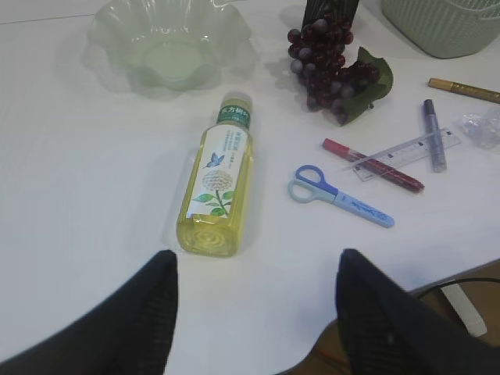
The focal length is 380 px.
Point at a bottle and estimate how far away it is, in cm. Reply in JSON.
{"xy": [211, 220], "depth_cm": 34.2}
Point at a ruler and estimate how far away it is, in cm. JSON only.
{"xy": [414, 150], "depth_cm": 48.7}
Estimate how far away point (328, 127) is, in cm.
51.6
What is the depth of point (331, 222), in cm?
42.4
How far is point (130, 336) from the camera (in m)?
0.079
